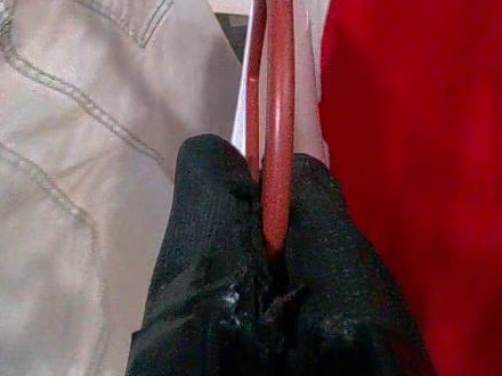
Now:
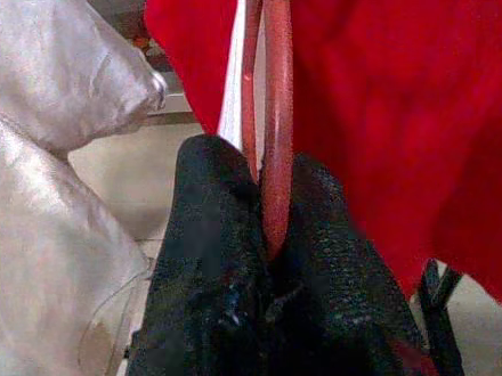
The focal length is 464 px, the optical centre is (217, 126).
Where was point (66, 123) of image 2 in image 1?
hidden
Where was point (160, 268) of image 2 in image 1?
on the gripper
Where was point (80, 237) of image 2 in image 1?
hidden
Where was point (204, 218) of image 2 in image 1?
on the gripper
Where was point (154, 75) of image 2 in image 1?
hidden
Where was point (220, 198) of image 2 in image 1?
on the gripper
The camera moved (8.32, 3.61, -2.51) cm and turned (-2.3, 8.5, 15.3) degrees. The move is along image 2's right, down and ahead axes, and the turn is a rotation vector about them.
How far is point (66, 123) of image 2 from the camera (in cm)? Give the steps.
In image 1: hidden, so can't triangulate
Depth ≈ 47.1 cm
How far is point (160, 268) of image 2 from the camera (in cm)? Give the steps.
In image 1: it moves with the camera, so can't triangulate
Depth ≈ 6.4 cm
